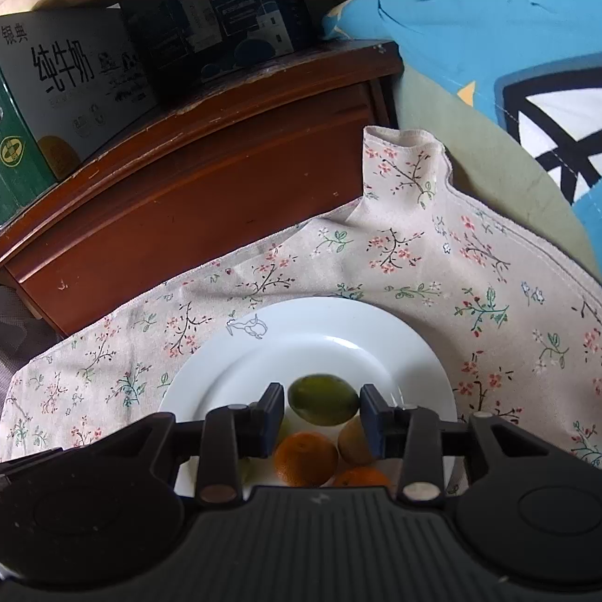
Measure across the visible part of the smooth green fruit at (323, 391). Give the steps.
Actual span: about 2.2 cm
Edge pixels: (323, 373), (323, 426)
Span in pixels = 426 - 373 = 53 px
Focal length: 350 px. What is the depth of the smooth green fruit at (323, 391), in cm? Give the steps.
Depth = focal length * actual span / span in pixels = 350 * 2.2 / 53 = 14.5 cm
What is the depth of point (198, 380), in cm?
25.0
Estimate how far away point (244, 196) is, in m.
0.308
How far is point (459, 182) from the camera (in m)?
0.227
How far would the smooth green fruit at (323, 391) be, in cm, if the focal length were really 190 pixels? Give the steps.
Depth = focal length * actual span / span in pixels = 190 * 2.2 / 53 = 7.9 cm
